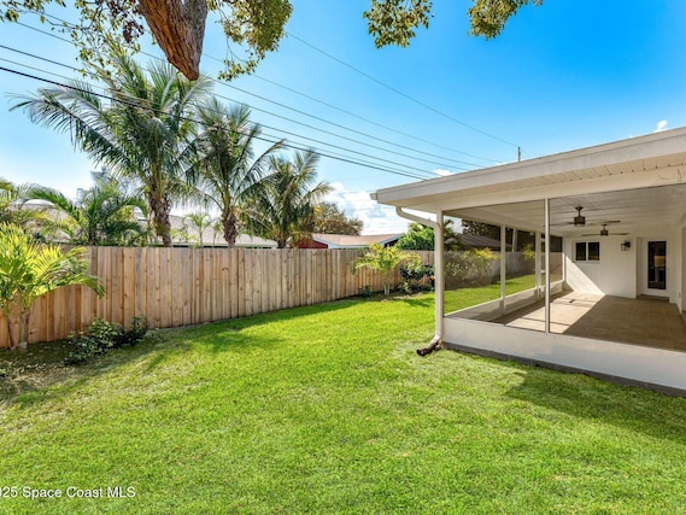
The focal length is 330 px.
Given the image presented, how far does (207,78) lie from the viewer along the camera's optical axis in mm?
8823

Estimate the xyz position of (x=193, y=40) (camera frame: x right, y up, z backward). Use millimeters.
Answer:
(-1629, 2379, -3687)

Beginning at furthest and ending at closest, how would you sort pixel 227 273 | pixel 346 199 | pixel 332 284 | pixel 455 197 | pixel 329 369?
pixel 346 199, pixel 332 284, pixel 227 273, pixel 455 197, pixel 329 369

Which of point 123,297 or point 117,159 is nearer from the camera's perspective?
point 123,297

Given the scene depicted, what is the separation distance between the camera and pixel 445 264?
18.4 feet

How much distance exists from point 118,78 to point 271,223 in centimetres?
596

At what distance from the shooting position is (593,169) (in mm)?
3474

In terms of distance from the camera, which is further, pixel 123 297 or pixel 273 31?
pixel 123 297

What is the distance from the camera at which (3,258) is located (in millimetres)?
4386

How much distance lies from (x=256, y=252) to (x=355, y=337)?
379 centimetres

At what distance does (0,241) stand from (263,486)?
4945 mm

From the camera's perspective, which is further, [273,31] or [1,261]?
[273,31]

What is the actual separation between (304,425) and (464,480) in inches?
55.9

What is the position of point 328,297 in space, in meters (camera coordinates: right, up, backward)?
(-0.42, -1.24, -10.21)

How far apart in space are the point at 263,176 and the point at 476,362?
9.33 metres

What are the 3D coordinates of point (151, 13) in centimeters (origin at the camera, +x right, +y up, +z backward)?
(-192, 245, -340)

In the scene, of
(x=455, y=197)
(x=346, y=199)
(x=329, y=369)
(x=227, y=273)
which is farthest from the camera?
(x=346, y=199)

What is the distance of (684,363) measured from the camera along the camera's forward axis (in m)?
3.34

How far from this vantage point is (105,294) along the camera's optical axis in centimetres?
598

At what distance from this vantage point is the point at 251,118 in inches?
406

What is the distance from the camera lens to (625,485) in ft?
6.77

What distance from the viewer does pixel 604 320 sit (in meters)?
5.91

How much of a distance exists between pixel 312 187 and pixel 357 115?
3.30m
